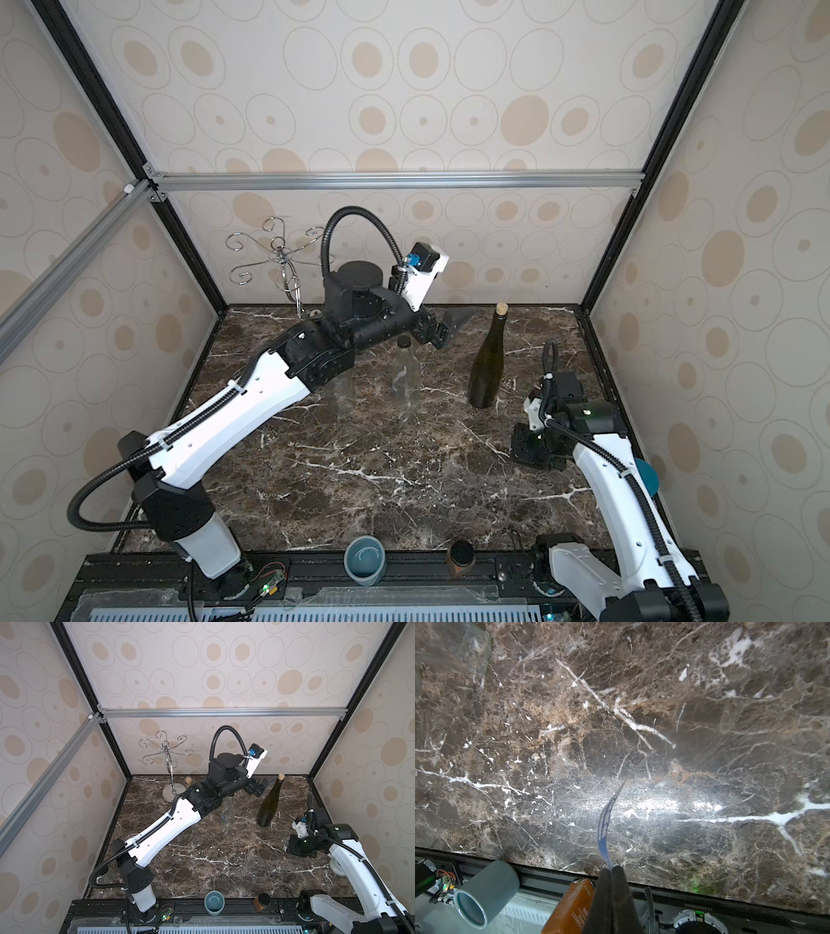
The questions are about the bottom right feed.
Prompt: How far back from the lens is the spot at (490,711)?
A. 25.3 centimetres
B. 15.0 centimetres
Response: A

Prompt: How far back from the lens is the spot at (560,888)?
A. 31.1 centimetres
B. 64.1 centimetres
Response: A

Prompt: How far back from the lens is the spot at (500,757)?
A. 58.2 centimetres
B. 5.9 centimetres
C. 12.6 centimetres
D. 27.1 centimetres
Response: D

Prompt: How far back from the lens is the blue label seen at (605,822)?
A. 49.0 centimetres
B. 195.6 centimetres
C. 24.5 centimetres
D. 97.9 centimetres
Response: C

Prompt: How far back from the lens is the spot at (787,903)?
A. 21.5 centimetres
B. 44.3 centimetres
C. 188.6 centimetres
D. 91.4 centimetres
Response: A

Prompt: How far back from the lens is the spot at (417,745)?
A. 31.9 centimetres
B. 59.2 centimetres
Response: A

